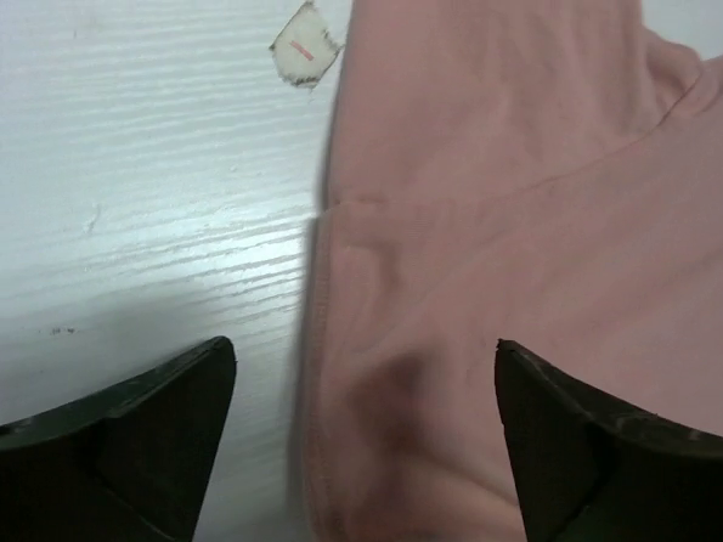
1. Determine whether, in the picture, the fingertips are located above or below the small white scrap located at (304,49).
The fingertips appear below the small white scrap located at (304,49) in the picture.
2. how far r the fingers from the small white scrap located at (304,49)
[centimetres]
The straight-line distance between the gripper tips and the small white scrap located at (304,49) is 11.0 centimetres.
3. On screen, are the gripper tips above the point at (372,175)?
No.
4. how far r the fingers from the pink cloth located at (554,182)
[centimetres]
The straight-line distance between the gripper tips and the pink cloth located at (554,182) is 12.0 centimetres.
